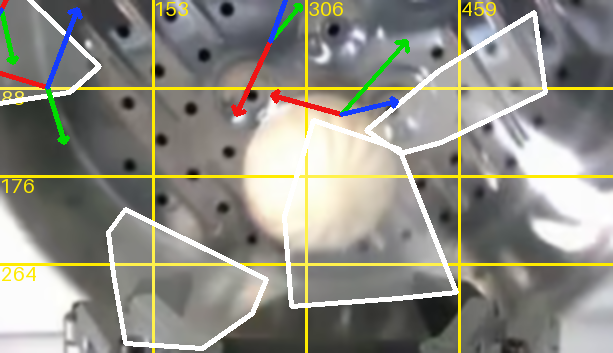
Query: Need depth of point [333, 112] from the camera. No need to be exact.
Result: 0.27 m
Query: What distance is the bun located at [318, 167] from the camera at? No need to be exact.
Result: 0.27 m
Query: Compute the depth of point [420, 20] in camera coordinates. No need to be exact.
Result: 0.29 m
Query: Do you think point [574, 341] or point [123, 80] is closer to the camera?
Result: point [123, 80]
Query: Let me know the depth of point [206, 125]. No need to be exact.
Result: 0.30 m
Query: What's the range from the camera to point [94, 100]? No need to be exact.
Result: 0.28 m
